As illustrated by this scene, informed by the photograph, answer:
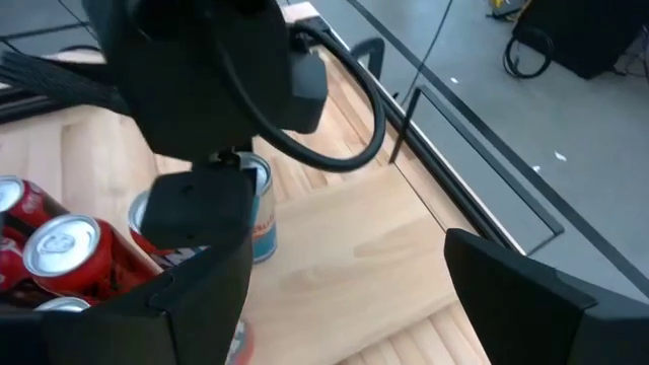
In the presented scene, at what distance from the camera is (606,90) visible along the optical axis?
6.343 feet

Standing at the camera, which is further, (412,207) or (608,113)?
(608,113)

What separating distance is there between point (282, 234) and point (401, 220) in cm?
15.1

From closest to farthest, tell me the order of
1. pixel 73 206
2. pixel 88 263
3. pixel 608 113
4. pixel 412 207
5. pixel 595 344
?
pixel 595 344
pixel 88 263
pixel 412 207
pixel 73 206
pixel 608 113

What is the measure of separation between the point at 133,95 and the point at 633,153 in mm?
2251

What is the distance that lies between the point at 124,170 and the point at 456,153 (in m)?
0.524

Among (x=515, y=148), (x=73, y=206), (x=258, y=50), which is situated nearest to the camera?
(x=258, y=50)

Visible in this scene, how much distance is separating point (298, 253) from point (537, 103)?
6.544 ft

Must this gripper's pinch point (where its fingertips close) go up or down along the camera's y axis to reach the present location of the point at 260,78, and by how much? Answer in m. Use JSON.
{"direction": "up", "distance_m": 0.058}

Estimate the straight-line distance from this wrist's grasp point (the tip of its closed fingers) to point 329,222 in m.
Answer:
0.309

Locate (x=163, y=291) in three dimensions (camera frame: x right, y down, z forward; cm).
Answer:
(-3.1, 2.1, 6.5)

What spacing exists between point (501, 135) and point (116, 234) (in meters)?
1.828

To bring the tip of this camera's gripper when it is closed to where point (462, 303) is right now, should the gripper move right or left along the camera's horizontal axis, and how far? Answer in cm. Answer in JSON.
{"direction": "right", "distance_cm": 3.1}

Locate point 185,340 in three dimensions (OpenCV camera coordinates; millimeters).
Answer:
(-27, 31, 65)

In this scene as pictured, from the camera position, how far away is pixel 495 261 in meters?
0.080

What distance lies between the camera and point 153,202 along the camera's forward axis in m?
0.189

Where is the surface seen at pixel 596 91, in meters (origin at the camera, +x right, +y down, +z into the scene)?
(1.625, -0.550, 1.925)

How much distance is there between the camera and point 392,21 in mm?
2321

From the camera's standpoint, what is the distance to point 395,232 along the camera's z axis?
41.1cm

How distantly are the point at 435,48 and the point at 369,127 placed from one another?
6.195ft

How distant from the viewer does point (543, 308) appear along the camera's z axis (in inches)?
2.59

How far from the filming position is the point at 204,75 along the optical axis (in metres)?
0.110

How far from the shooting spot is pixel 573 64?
198.3 centimetres

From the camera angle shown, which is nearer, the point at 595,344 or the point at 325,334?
the point at 595,344

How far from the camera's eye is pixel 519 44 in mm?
2116

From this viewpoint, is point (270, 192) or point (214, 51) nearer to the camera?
point (214, 51)

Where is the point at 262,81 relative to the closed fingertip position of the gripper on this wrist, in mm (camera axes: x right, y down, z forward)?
(-33, -57, 14)
